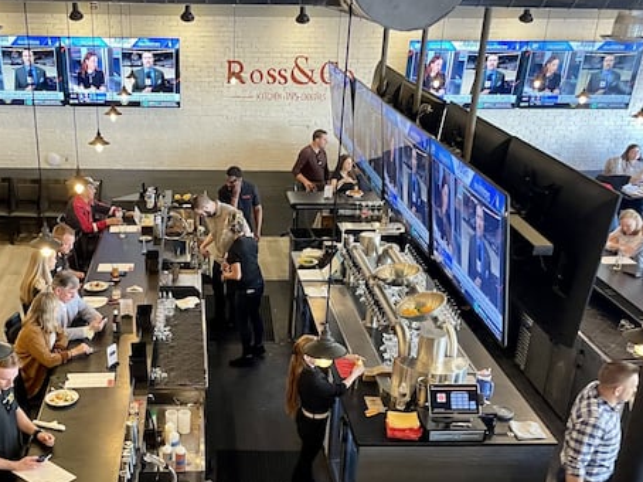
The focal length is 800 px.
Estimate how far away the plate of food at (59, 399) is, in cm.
550.0
